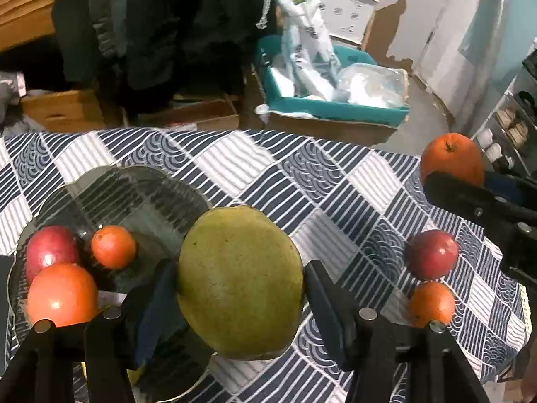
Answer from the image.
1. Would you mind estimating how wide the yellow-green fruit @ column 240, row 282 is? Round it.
6 centimetres
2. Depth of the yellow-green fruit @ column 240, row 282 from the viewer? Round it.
10 centimetres
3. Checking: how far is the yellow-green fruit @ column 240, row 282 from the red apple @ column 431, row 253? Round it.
28 centimetres
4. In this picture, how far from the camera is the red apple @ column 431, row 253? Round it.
24 centimetres
